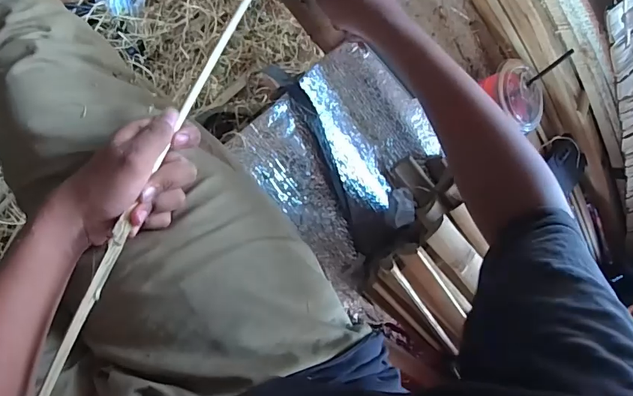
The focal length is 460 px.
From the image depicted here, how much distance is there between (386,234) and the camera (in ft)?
2.02

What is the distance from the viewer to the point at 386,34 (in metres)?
0.43

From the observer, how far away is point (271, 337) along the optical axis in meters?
0.38

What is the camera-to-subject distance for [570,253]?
32.0 centimetres

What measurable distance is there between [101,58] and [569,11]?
2.077ft

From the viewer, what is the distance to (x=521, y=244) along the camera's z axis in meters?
0.37

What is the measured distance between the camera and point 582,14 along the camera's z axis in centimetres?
53.5

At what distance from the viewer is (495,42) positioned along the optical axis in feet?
2.20

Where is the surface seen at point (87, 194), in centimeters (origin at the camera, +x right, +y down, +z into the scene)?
(-17.4, -0.2, 32.1)

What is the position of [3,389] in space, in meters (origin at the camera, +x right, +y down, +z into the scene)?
(-0.225, 0.149, 0.265)

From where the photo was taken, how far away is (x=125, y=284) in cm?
36.0

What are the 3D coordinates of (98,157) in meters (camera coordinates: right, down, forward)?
(-0.168, -0.032, 0.330)

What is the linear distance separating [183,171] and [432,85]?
242mm

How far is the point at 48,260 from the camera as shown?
31.1 cm
